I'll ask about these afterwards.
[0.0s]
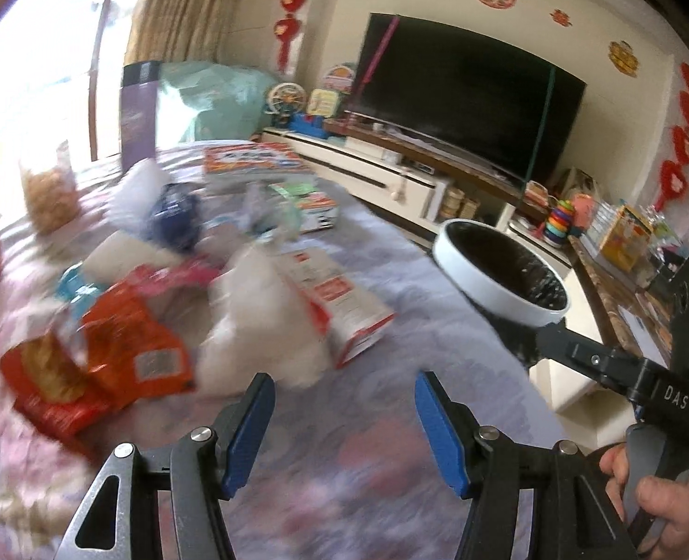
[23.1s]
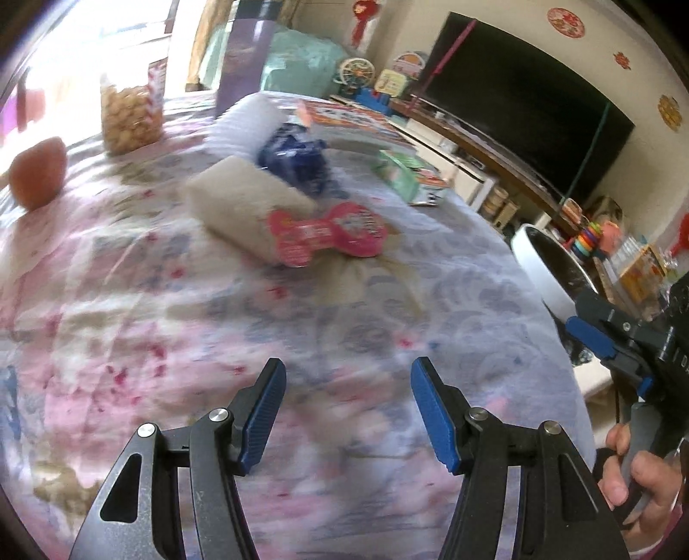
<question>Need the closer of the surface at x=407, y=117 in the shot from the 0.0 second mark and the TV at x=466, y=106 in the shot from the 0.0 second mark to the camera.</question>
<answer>TV at x=466, y=106 in the shot from the 0.0 second mark</answer>
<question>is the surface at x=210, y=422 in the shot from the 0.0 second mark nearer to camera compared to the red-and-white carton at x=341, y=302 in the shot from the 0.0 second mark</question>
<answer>yes</answer>
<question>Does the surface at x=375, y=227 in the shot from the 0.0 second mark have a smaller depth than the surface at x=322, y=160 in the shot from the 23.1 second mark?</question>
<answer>no</answer>
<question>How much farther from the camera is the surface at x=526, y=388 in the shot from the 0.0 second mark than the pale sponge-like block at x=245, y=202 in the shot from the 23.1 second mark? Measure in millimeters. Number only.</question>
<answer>46</answer>
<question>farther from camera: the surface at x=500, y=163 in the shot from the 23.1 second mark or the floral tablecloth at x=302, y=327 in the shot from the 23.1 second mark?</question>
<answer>surface at x=500, y=163 in the shot from the 23.1 second mark</answer>
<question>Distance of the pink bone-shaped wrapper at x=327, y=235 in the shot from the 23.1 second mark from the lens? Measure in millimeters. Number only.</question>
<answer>165</answer>
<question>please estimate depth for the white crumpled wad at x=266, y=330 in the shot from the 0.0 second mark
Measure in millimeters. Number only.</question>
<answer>148</answer>
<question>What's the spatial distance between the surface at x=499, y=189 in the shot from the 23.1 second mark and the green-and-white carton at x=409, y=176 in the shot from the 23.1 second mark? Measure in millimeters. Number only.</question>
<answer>1205</answer>
